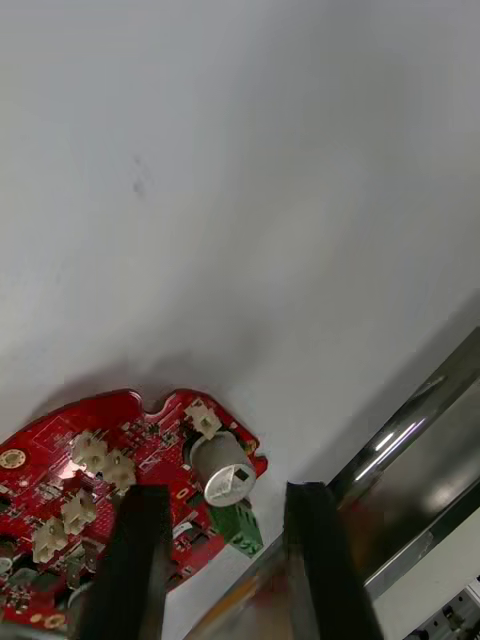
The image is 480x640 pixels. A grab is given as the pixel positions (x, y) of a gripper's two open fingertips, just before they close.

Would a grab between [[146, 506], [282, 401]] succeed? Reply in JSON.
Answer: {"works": true}

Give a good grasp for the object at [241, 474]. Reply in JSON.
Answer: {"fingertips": [[154, 481], [272, 422]]}

